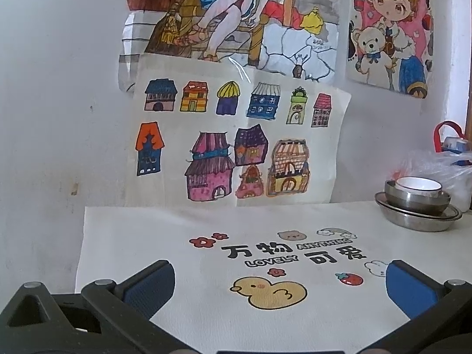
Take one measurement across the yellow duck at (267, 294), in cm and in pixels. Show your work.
Actual span ≈ 7.2 cm
Endpoints: (229, 289), (304, 299)
Span in the image = √((304 − 229)² + (299 − 289)²) = 76 px
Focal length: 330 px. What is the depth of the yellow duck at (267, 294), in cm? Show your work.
Distance from the camera = focal length × actual span ÷ span in the image = 330 × 7.2 ÷ 76 = 31.3 cm
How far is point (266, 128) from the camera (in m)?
0.545
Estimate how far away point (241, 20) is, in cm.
47.5
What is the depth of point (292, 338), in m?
0.237
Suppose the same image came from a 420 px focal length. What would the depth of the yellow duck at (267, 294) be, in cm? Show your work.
Distance from the camera = focal length × actual span ÷ span in the image = 420 × 7.2 ÷ 76 = 39.8 cm
